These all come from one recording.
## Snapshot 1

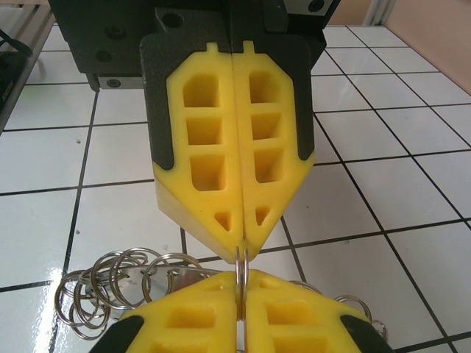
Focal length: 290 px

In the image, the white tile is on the left.
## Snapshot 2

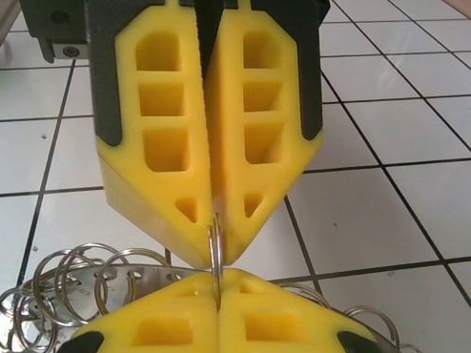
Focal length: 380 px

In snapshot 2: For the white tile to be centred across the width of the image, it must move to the left.
